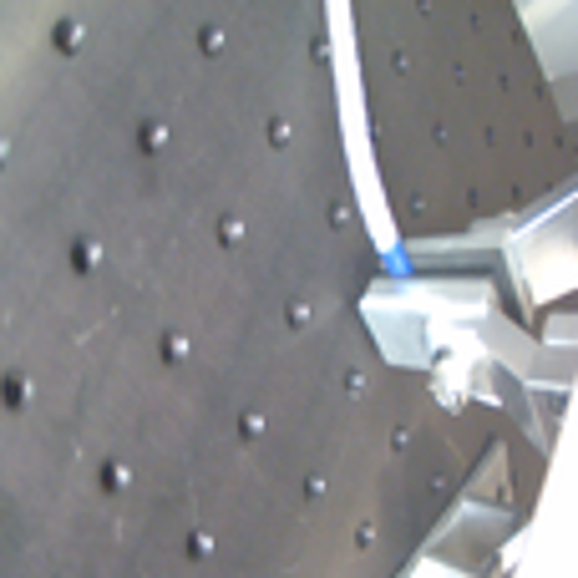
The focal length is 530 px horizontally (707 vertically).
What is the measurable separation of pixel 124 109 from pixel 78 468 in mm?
57

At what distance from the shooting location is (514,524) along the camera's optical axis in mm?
159

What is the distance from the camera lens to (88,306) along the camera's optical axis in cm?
10.2

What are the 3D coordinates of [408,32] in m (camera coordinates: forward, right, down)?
(0.166, 0.040, -0.064)

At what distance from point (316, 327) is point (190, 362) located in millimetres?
37

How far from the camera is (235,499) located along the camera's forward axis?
0.402 ft

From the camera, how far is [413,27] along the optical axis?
0.550 ft

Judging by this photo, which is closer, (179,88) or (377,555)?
(179,88)

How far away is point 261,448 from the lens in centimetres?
12.7

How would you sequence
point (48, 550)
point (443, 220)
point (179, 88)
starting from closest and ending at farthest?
point (48, 550) → point (179, 88) → point (443, 220)

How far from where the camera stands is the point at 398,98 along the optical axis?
16.1 centimetres

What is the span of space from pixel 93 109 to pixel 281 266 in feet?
0.18

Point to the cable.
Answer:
[357,134]

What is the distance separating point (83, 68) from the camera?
10.1 centimetres

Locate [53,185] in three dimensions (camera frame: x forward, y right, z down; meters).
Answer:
(0.098, -0.047, -0.016)

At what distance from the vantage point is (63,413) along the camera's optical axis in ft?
0.32

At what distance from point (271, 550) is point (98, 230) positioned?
7.2 cm

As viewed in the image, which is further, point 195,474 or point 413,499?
point 413,499
